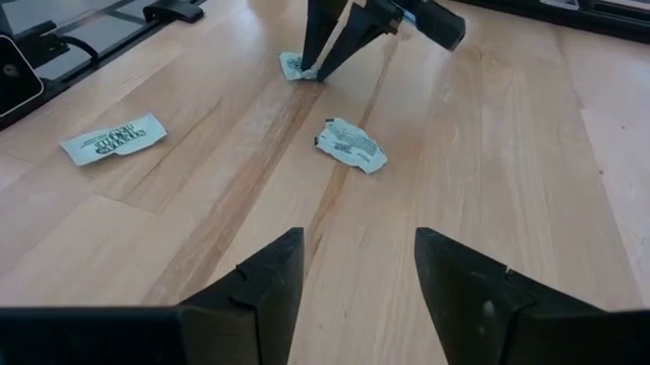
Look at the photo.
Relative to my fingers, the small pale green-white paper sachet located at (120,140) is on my left.
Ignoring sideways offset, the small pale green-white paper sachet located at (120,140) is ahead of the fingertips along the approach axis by 4.8 in.
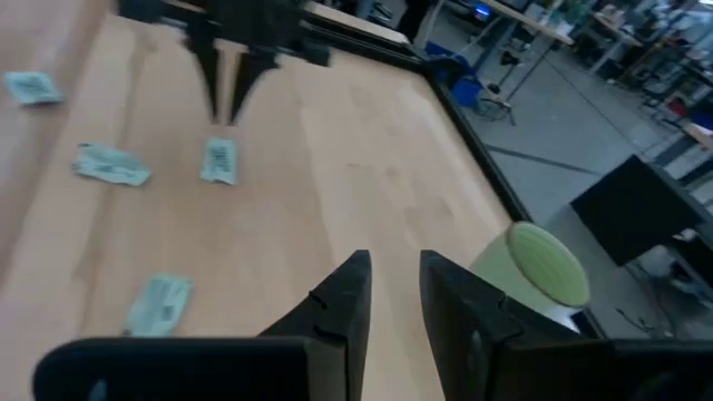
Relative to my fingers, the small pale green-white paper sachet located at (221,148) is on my left.
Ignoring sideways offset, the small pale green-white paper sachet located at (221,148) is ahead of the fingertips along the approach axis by 10.9 in.
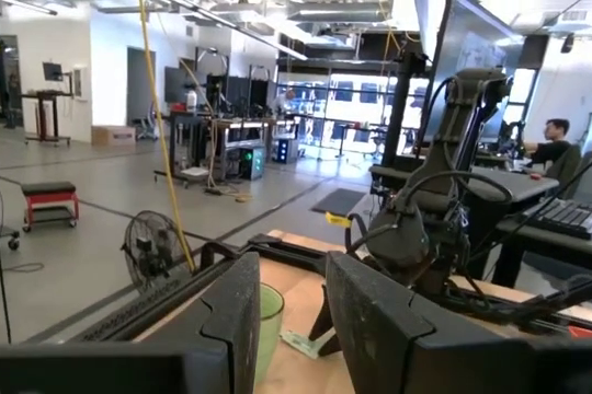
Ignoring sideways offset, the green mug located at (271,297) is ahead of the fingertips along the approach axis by 10.8 in.
